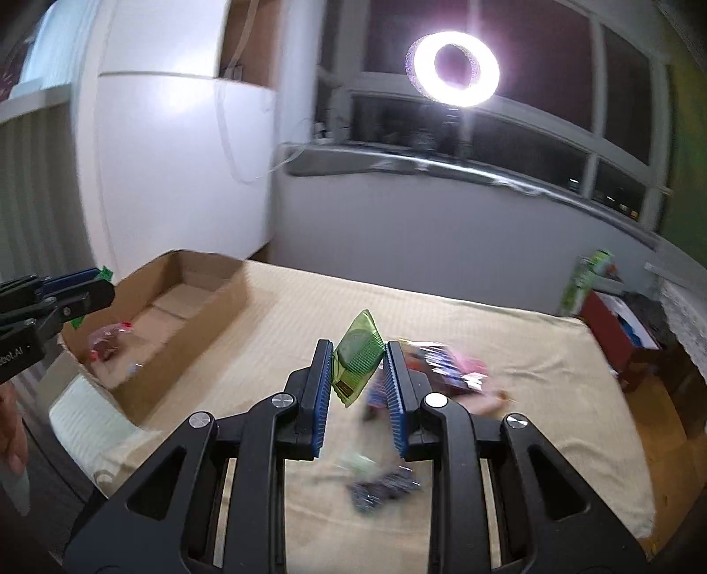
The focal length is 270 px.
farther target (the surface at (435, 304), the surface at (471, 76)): the surface at (471, 76)
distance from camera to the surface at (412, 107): 1230 mm
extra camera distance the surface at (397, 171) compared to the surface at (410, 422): 656 mm
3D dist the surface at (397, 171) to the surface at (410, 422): 751 mm
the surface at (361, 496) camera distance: 158 mm
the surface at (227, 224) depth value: 643 mm
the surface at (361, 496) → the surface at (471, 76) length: 972 mm
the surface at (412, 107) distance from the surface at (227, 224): 1168 mm
